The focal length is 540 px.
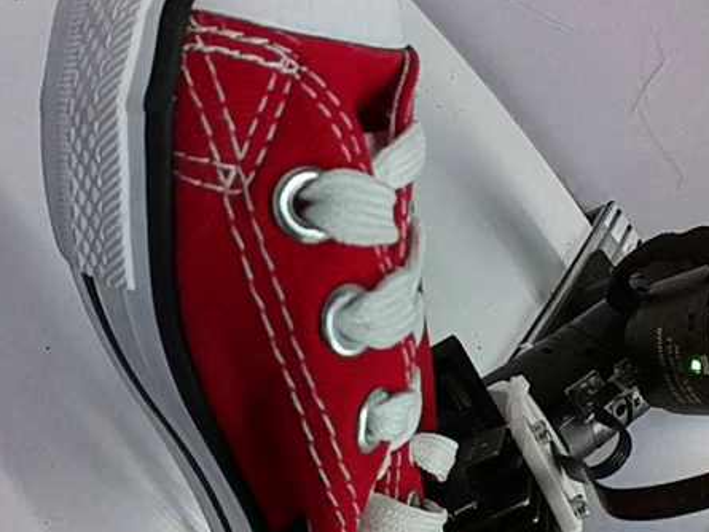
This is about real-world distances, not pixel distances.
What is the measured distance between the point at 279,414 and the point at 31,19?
517 mm

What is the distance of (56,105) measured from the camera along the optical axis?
70 mm

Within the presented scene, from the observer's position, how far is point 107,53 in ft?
0.209

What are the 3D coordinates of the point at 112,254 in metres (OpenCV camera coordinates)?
(-0.035, -0.002, 0.073)

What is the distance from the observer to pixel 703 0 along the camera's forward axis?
48.5cm

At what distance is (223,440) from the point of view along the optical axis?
0.081 metres

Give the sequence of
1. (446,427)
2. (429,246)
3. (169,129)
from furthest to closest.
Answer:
(429,246)
(446,427)
(169,129)

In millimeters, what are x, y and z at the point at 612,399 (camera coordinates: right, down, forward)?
(109, 55, 206)

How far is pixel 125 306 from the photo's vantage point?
0.076 meters

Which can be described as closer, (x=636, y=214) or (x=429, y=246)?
(x=429, y=246)

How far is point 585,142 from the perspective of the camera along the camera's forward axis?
2.245 ft

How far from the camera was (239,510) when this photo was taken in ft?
0.284

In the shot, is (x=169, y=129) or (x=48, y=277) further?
(x=48, y=277)

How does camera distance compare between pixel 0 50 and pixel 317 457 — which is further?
pixel 0 50

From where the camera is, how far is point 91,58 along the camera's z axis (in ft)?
0.213

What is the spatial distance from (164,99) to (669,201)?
746 millimetres

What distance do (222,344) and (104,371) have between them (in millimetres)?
339

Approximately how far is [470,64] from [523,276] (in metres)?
0.316

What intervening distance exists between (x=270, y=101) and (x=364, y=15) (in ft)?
0.088

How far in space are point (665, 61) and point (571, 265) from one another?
0.287 meters

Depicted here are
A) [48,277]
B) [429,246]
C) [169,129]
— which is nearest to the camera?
[169,129]

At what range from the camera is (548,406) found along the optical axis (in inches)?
8.35

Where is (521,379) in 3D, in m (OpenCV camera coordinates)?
(0.070, 0.047, 0.216)
